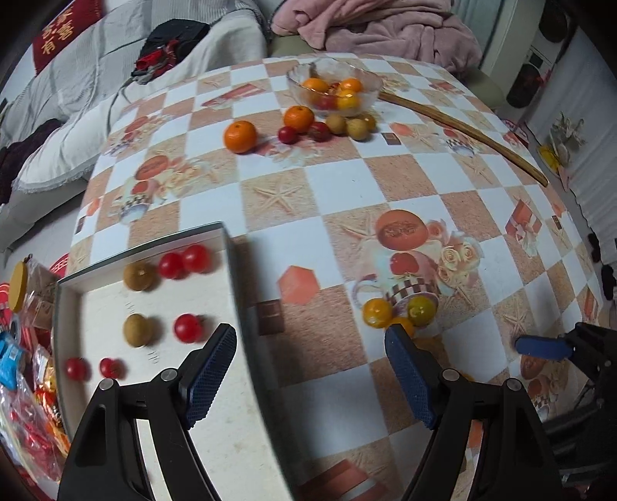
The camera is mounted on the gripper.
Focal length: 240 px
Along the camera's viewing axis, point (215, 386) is 8.2 cm out.
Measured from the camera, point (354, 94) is 22.0 cm away.
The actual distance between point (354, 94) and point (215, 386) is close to 29.5 cm.
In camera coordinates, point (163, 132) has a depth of 26.5 cm.
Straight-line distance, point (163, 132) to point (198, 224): 20.5 cm.
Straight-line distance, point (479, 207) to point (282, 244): 22.3 cm.
